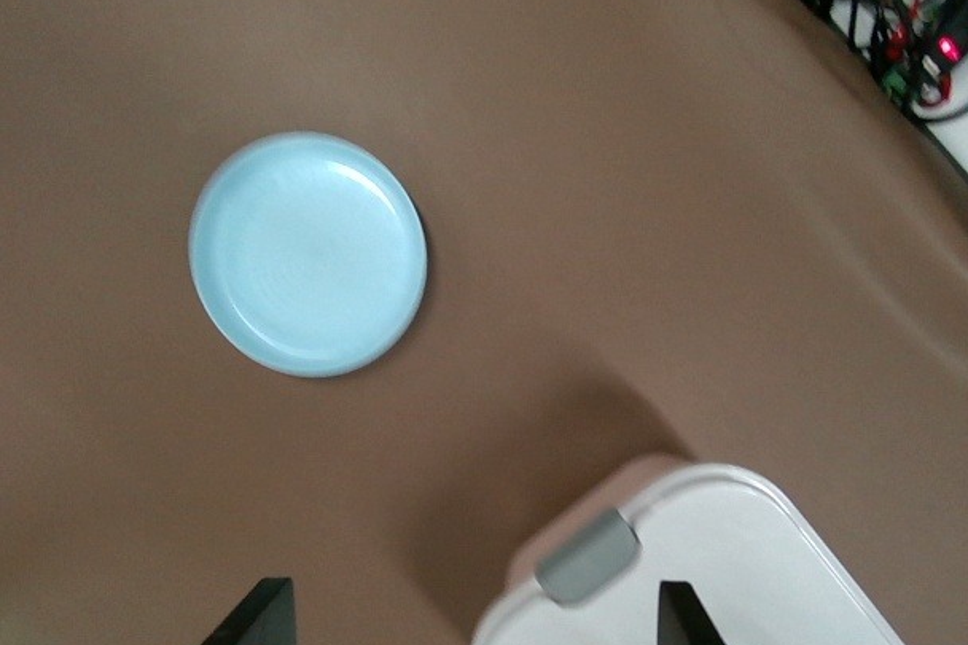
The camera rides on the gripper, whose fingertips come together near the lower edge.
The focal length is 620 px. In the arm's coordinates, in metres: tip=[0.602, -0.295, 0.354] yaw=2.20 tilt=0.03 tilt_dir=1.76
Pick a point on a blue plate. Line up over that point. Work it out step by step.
Blue plate: at (308, 254)
Where the gripper would land: (492, 412)
Offset right in the picture ≈ -0.146 m
Offset up in the picture ≈ 0.133 m
Picture right, in the arm's axes = (cos(yaw), sin(yaw)) = (cos(2.20), sin(2.20)) = (-0.589, 0.808)
Picture up, in the arm's axes = (-sin(yaw), cos(yaw)) = (-0.808, -0.589)
Move = offset right × picture right + offset up × picture up = -0.146 × (-0.589, 0.808) + 0.133 × (-0.808, -0.589) = (-0.021, -0.196) m
Target = tip + move = (0.602, -0.295) + (-0.021, -0.196) = (0.581, -0.491) m
Distance to move = √((-0.021)² + (-0.196)²) = 0.197 m
Lined up to begin with (within 0.02 m)? 0.197 ≥ 0.02, so no
